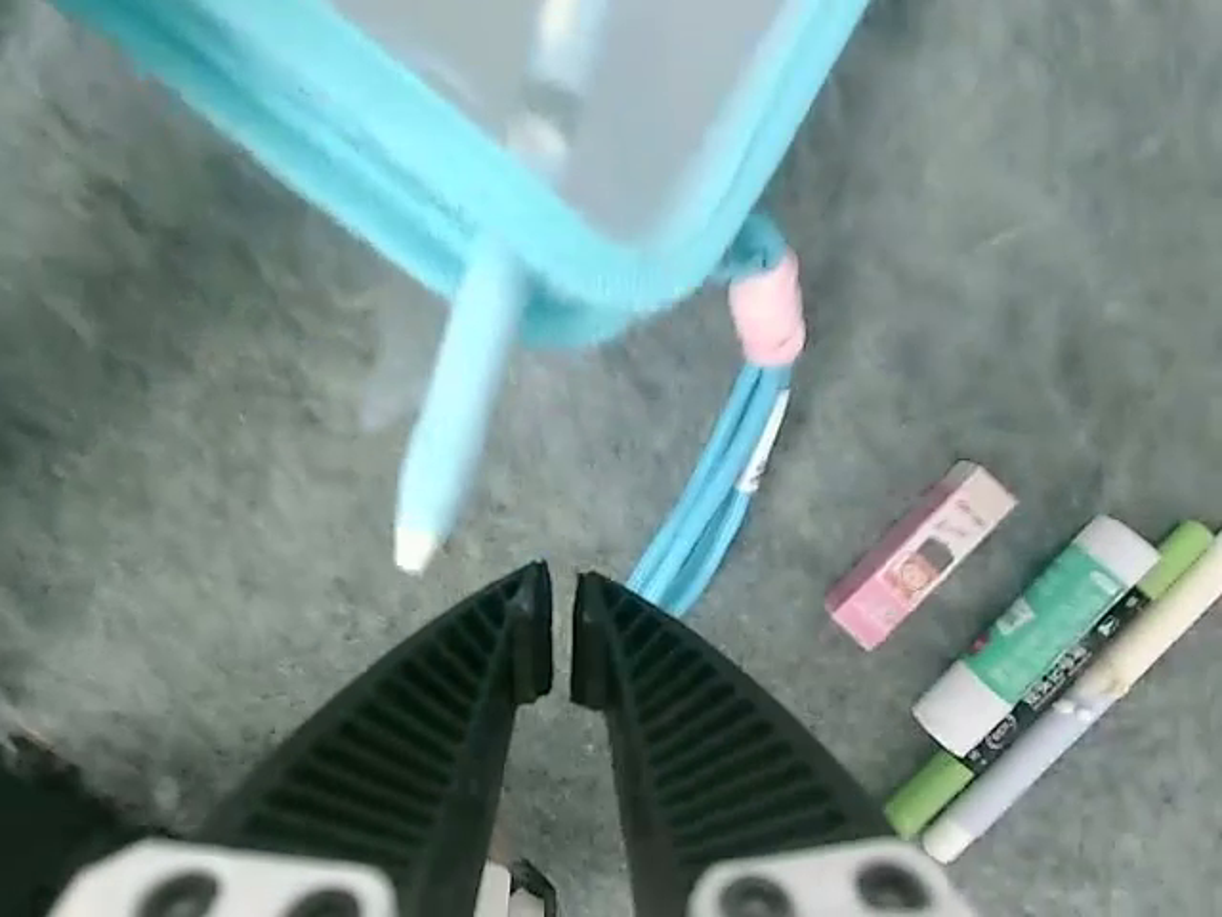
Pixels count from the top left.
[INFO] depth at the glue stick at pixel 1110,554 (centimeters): 24.4
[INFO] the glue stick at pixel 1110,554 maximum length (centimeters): 8.1
